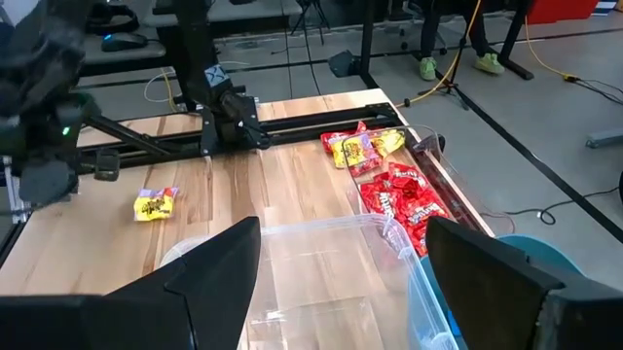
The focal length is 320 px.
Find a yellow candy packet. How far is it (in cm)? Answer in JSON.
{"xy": [154, 200], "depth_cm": 55.5}
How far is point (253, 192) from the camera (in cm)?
58.8
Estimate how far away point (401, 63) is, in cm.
294.6
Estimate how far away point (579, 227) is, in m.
1.560
